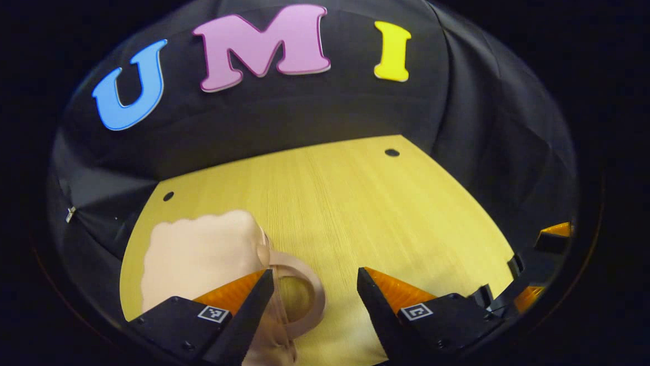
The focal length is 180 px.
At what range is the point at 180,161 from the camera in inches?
18.46

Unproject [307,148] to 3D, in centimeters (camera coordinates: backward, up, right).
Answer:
(-60.6, 13.8, -6.1)

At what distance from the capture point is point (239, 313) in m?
0.06

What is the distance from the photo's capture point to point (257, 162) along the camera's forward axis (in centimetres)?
54.9

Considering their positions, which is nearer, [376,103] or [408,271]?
[408,271]

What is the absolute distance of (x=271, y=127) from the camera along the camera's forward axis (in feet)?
1.66

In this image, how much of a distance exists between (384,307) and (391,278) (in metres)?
0.04

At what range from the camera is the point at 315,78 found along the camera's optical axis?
0.41 m

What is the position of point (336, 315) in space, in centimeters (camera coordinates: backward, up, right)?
(-21.6, -24.6, 2.5)

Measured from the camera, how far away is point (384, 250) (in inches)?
12.90

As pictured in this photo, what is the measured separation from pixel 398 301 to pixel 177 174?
0.75 m

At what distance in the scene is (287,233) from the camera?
1.188 feet

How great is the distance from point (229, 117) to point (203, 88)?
13.2 cm

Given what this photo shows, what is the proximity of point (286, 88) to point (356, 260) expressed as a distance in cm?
50.7

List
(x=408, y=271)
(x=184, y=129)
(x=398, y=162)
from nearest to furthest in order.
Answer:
(x=408, y=271) < (x=184, y=129) < (x=398, y=162)

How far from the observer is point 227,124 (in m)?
0.44

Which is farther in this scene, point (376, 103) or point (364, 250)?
point (376, 103)

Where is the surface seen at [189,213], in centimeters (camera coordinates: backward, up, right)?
(-40.2, -9.5, -39.5)

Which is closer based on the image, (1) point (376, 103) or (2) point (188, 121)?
(2) point (188, 121)

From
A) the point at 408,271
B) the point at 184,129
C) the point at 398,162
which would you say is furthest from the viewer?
the point at 398,162

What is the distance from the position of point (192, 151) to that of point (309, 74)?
1.490 feet

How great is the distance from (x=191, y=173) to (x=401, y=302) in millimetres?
728

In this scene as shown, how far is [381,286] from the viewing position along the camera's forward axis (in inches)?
3.95
